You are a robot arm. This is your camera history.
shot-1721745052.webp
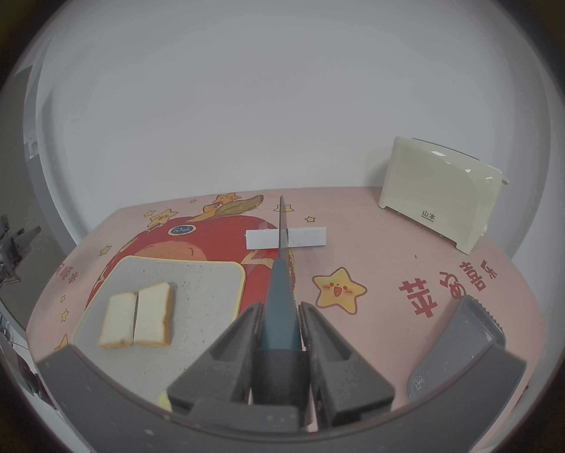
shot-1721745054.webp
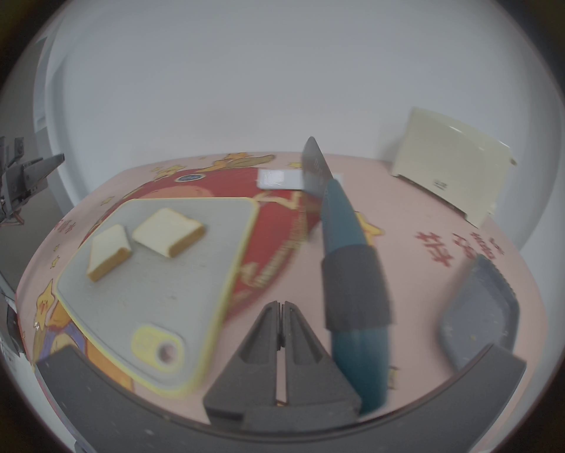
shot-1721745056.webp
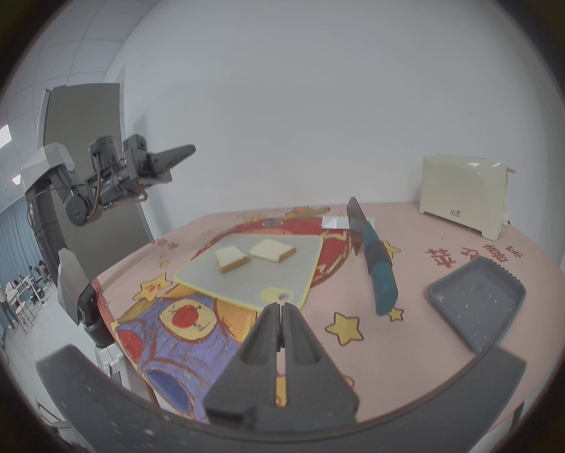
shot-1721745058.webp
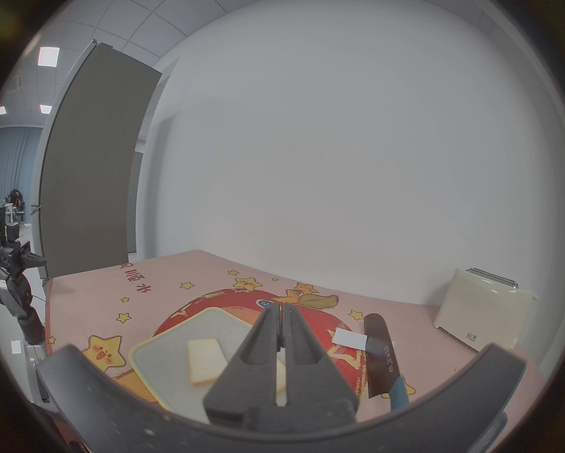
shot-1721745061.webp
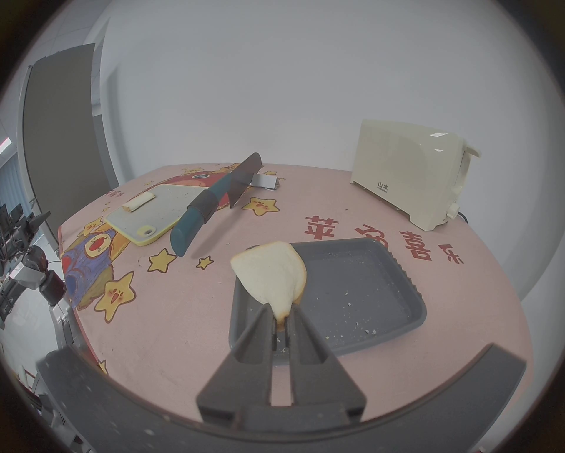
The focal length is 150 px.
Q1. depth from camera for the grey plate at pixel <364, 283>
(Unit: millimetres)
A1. 128 mm

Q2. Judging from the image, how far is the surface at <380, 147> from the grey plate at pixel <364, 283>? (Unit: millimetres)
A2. 266 mm

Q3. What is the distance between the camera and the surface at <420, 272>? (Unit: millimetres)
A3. 136 mm

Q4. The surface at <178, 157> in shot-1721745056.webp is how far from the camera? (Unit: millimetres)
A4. 210 mm

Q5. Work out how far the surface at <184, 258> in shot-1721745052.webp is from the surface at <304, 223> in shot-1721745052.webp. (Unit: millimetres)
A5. 214 mm

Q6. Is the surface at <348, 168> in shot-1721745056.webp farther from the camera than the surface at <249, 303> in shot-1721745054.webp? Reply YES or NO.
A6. YES

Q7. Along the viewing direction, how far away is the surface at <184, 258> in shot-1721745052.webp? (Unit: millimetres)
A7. 217 mm

